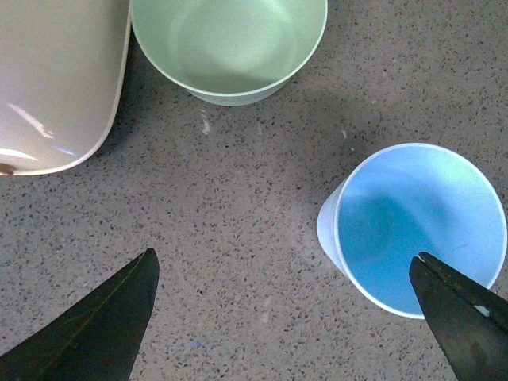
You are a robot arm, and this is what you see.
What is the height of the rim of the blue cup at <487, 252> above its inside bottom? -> approx. 8.1 cm
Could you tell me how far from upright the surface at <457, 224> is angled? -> approx. 10°
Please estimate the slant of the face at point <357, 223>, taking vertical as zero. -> approx. 89°
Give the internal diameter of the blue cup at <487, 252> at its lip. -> approx. 7.2 cm
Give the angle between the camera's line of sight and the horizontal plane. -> approx. 81°
